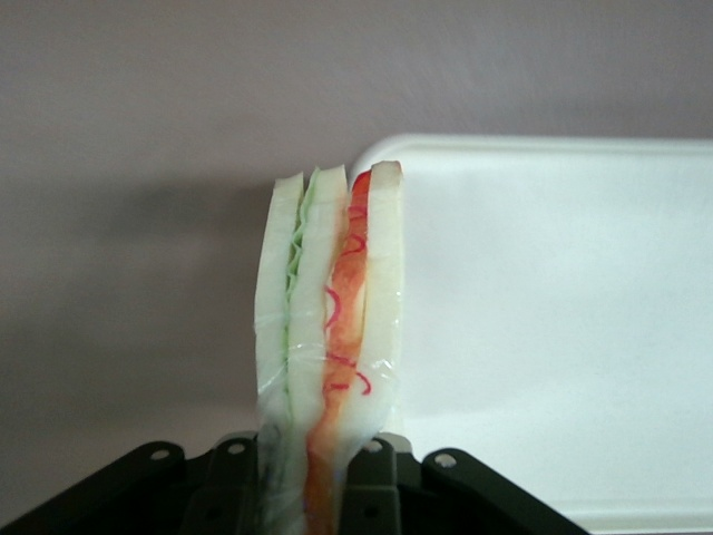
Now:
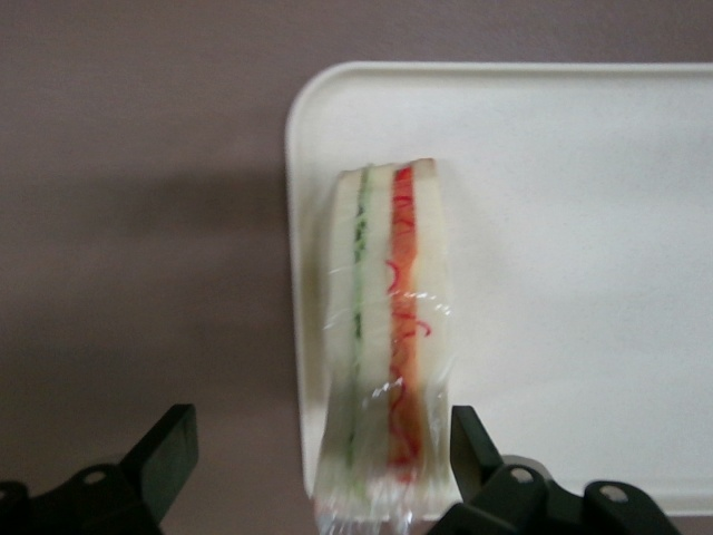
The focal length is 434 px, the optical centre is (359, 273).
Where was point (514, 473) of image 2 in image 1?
on the gripper
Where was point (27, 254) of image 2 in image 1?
[103, 298]
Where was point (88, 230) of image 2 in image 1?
[161, 276]
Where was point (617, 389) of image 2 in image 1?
[629, 416]
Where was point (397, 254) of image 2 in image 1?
moved
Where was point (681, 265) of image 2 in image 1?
[685, 308]
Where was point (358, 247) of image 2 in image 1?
moved
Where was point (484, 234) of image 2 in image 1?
[515, 281]
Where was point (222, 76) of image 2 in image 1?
[291, 144]
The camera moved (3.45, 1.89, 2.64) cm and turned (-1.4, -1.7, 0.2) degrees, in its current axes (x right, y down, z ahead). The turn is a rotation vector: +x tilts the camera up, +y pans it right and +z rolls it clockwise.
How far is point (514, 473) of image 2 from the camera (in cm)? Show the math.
Match in image 1: it moves with the camera, so can't triangulate
Estimated depth ≈ 10.5 cm
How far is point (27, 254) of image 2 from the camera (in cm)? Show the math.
Match in image 1: (103, 298)
Lens distortion: small
Without the rotation = (103, 298) rotated by (1.4, 1.7, -0.2) degrees = (120, 288)
Disparity in x = 120 - 27 = 93 px
Pixels from centre = 120 - 359 = -239 px
Depth = (focal length * move right - pixels from centre * move ahead) / disparity = (434 * 3.45 - (-239) * 2.64) / 93 = (1497.3 - (-630.96)) / 93 = 2128.26 / 93 = 22.9 cm
